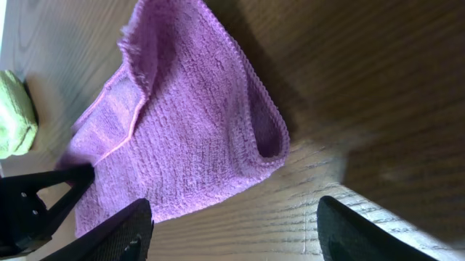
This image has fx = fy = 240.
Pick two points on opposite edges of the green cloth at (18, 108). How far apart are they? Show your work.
Actual size ~ 14.5 cm
Edge pixels: (18, 80), (18, 154)
Apparent size = 154 - 80 = 74 px
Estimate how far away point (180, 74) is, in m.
0.150
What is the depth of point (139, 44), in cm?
14.0
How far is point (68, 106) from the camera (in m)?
0.302
